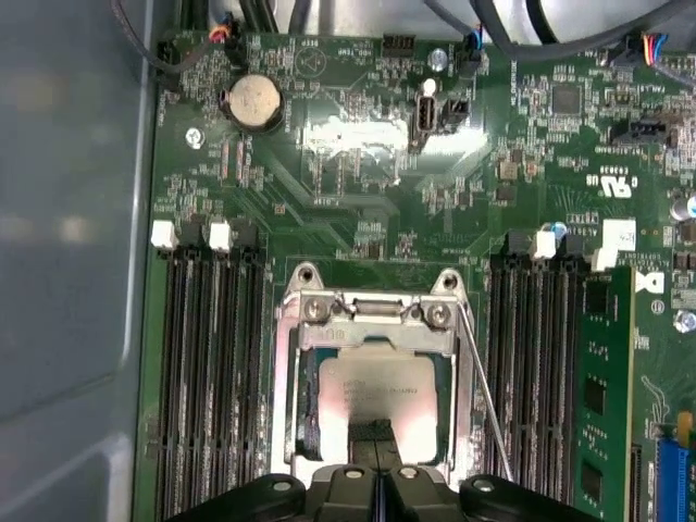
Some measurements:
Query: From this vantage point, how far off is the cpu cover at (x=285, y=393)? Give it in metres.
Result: 0.163 metres
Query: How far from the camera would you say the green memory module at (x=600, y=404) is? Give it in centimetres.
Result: 14.6 centimetres
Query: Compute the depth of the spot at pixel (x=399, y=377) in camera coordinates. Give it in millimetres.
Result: 157 millimetres
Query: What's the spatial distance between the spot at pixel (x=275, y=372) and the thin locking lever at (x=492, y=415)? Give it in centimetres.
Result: 8.4 centimetres
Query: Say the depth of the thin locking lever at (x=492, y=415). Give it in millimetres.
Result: 163 millimetres
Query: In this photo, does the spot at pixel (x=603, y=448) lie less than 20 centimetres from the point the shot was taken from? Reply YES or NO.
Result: YES
